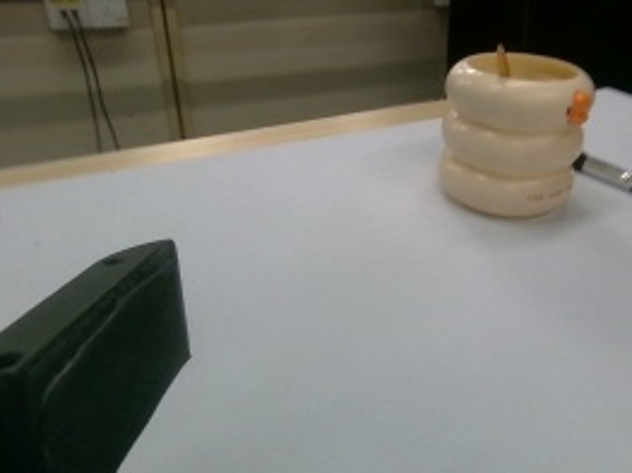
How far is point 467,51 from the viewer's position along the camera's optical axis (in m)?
1.46

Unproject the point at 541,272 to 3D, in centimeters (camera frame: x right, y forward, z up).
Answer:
(13.9, 30.8, -2.2)

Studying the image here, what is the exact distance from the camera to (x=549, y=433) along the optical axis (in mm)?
211

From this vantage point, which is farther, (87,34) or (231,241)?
(87,34)

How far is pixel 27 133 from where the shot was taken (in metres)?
1.40

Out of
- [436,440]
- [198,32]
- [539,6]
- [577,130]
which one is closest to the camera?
[436,440]

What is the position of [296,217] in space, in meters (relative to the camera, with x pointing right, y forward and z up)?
(-0.012, 0.370, 0.014)

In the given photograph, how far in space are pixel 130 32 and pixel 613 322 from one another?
142.7cm

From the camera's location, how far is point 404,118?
60.3 cm

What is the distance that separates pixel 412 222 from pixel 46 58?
1282 millimetres

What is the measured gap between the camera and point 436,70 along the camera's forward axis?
6.444 ft

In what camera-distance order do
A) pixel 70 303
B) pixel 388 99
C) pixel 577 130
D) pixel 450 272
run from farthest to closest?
pixel 388 99, pixel 577 130, pixel 450 272, pixel 70 303

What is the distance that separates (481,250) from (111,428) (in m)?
0.29

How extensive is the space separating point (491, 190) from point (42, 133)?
1.36m

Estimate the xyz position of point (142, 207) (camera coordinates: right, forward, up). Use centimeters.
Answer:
(-12.0, 38.3, 2.1)

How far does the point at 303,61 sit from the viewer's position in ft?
5.52

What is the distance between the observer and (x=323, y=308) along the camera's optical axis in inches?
11.25

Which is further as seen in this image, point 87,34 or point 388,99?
point 388,99

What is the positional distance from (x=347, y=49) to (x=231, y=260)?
1560 millimetres

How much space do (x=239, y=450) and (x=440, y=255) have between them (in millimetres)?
172

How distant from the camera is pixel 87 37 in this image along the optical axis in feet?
4.47

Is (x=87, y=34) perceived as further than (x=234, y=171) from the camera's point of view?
Yes

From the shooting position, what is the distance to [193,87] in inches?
61.63
